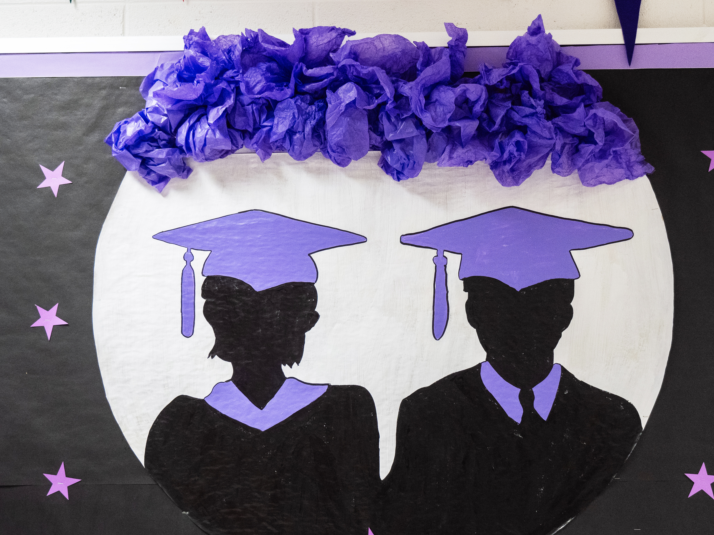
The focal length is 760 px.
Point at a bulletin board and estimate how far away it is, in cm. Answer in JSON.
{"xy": [383, 336], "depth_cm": 159.8}
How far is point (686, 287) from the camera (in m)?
1.59
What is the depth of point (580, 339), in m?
1.59
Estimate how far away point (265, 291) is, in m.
1.60
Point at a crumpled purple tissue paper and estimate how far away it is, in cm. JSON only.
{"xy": [376, 107], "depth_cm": 152.8}
